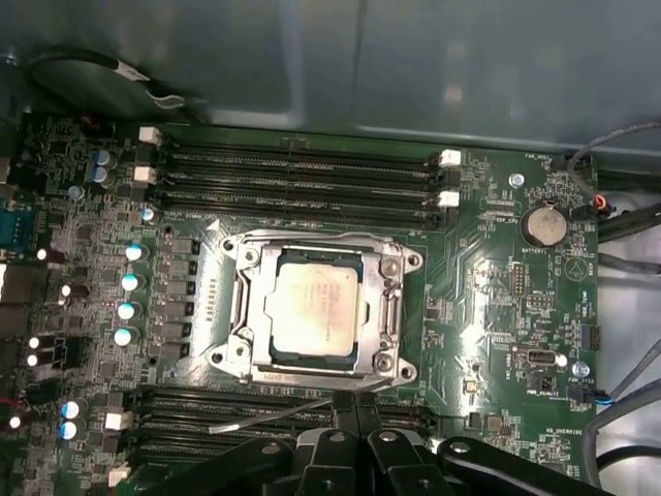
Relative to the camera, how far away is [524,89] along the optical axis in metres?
0.161

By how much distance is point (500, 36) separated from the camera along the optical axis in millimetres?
132

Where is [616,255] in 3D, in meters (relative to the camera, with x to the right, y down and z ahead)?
(0.161, 0.002, 0.227)

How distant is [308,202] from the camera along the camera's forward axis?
21.0 cm

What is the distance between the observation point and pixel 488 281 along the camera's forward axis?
0.208m

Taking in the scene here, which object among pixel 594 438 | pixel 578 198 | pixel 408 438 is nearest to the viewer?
pixel 408 438

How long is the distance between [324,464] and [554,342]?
0.160 meters

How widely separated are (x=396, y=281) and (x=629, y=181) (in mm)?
149

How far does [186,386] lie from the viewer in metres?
0.200

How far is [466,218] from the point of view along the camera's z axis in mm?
212

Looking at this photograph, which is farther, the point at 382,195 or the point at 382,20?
the point at 382,195

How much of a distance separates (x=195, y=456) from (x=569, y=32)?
0.227 meters

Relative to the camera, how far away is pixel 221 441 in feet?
0.642

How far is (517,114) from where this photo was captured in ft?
0.596

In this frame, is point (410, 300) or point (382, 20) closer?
point (382, 20)

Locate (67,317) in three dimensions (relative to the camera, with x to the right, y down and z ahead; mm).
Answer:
(-130, 33, 203)

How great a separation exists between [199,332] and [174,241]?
0.047m

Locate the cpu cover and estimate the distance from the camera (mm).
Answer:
[390, 310], 199 mm
